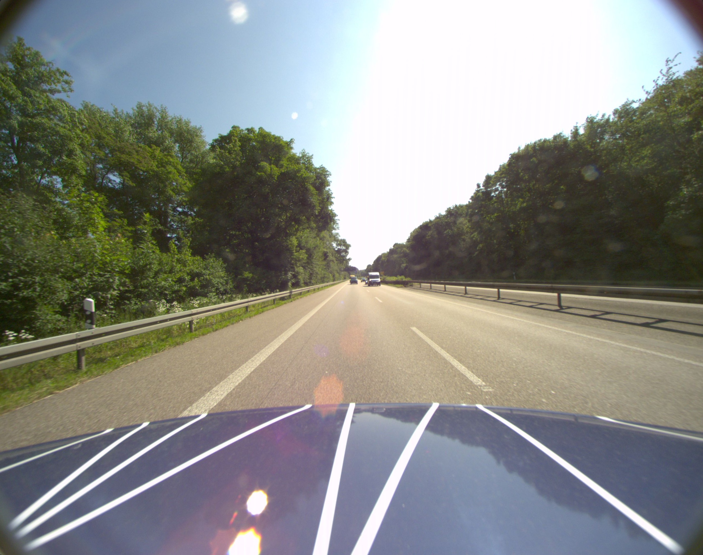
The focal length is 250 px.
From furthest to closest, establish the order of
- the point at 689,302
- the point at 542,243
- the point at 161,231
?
the point at 161,231 > the point at 542,243 > the point at 689,302

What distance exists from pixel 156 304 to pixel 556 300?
1622 centimetres

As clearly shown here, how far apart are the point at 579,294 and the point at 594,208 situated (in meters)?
27.5

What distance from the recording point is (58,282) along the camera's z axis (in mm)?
5035

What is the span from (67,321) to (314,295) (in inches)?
771

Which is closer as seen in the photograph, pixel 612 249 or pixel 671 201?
pixel 671 201

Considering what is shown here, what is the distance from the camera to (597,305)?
9214 mm

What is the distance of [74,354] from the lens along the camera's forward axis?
4.25m

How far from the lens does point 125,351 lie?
235 inches

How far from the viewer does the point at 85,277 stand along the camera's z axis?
20.9 ft

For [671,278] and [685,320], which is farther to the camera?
[671,278]

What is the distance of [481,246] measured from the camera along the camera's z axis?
1681 inches

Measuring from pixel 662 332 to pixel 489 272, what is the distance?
4271 cm

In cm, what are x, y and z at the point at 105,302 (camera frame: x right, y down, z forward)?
(-663, 59, 662)

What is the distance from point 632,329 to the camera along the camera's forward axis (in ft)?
21.0

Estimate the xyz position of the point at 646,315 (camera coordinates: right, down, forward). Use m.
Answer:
(8.79, 1.04, 7.40)

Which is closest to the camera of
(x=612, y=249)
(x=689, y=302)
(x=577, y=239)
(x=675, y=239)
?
(x=689, y=302)

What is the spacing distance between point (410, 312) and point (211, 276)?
9.09m

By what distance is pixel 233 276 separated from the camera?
46.0 feet

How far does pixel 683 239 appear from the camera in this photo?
17.0 metres

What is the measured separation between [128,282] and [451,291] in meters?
20.1

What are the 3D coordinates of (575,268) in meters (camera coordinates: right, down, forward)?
(23.95, -1.20, 26.57)

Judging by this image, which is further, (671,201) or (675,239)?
(671,201)
